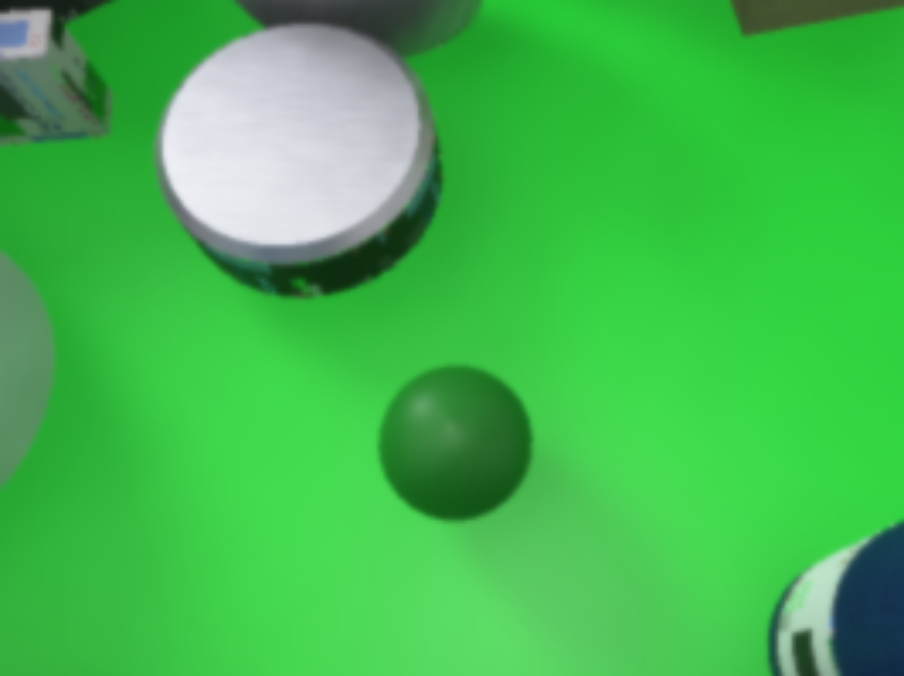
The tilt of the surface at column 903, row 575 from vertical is 30 deg.
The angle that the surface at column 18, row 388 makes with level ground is 90 deg.
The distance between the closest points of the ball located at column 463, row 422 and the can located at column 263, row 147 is 42 mm.
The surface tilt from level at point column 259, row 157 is 0 deg.
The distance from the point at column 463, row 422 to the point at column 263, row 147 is 108 mm.
